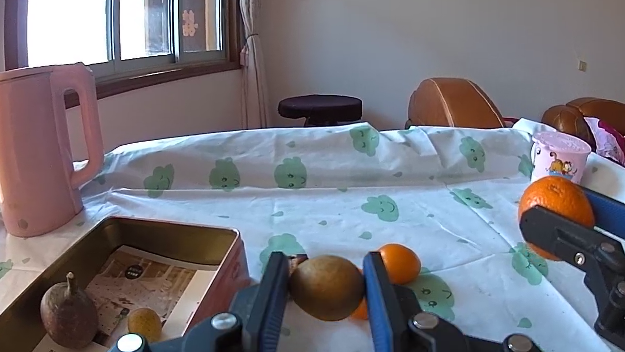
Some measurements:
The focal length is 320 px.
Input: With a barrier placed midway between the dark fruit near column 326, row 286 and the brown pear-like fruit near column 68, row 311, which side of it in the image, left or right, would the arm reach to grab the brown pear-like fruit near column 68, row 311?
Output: left
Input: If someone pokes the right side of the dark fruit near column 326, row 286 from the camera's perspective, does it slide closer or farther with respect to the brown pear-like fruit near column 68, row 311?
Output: closer
